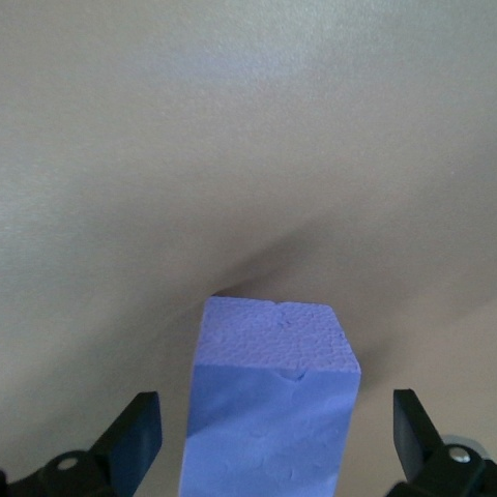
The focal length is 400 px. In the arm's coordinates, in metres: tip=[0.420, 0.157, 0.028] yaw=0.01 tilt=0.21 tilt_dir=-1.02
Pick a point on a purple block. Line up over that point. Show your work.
Purple block: at (275, 385)
Spot straight below the gripper: (278, 396)
Gap right in the image ≈ -0.002 m
Gap up in the image ≈ 0.019 m
Image right, in the arm's axes = (cos(yaw), sin(yaw)) = (cos(0.01), sin(0.01)) = (1.000, 0.010)
Image up, in the arm's axes = (-sin(yaw), cos(yaw)) = (-0.010, 1.000)
Move = gap right × image right + gap up × image up = -0.002 × (1.000, 0.010) + 0.019 × (-0.010, 1.000) = (-0.002, 0.019) m
Goal = tip + move = (0.420, 0.157) + (-0.002, 0.019) = (0.418, 0.176) m
Length of the move = √((-0.002)² + 0.019²) = 0.019 m
Already lined up (within 0.02 m)? 0.019 < 0.02, so yes
